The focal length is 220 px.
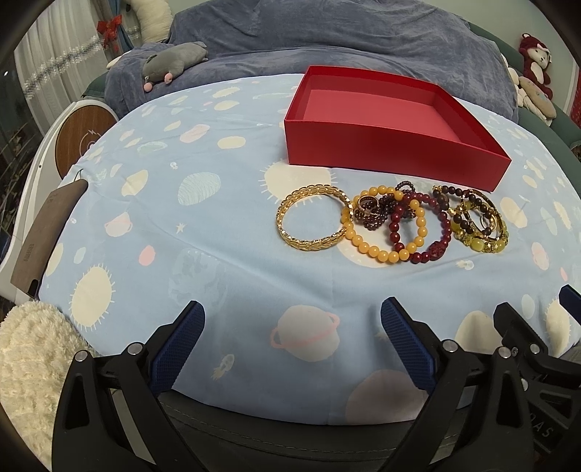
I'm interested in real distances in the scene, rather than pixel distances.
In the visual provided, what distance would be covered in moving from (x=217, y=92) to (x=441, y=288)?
510mm

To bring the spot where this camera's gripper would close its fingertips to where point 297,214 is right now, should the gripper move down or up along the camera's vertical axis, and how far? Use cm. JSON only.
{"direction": "up", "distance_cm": 5.1}

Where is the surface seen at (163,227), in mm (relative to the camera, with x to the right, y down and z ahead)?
(-113, -7, 175)

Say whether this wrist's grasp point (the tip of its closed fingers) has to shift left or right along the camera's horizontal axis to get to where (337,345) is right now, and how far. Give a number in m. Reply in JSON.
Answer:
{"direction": "right", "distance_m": 0.027}

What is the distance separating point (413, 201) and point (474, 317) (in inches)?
3.84

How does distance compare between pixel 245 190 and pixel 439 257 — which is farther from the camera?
pixel 245 190

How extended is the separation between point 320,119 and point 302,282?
8.68 inches

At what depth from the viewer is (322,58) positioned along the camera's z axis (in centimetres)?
71.8

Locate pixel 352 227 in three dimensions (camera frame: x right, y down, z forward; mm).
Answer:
(45, -6, 159)

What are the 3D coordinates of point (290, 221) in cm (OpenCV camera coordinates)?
(0.0, -1.1, 16.9)

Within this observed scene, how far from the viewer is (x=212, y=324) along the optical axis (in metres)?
0.13

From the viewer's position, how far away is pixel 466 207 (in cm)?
15.5

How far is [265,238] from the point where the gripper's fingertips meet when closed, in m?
0.05

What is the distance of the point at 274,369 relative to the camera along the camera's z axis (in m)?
0.11

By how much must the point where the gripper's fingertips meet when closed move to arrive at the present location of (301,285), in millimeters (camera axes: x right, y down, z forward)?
(7, -3, 8)

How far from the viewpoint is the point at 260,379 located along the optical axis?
0.10 metres

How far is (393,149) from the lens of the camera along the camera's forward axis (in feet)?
0.56

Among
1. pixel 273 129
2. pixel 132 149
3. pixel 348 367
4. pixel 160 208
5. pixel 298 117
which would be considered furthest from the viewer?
pixel 132 149

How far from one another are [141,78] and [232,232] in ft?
4.03

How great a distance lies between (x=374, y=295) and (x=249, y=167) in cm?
16.3

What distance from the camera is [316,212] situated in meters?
0.17

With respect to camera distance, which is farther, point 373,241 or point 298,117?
point 298,117

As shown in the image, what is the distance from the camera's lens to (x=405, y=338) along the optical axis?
79mm

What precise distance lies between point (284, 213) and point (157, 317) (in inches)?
4.85

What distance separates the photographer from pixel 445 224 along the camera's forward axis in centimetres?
15.4

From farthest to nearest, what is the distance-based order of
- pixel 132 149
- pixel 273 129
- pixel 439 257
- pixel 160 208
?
1. pixel 132 149
2. pixel 273 129
3. pixel 160 208
4. pixel 439 257

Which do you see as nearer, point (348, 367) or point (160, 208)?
point (348, 367)
